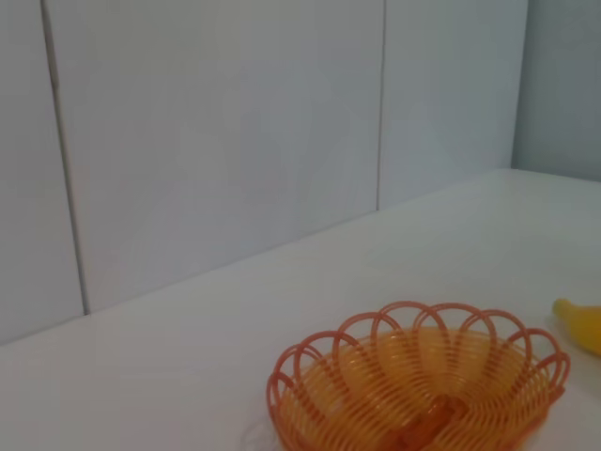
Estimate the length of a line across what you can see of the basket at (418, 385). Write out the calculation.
Physical span ≈ 14.8 cm
Edges: (270, 375), (567, 375)
Apparent span = 567 - 270 = 297 px
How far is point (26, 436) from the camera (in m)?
0.33
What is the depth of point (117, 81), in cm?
42.7
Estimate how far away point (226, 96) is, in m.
0.50
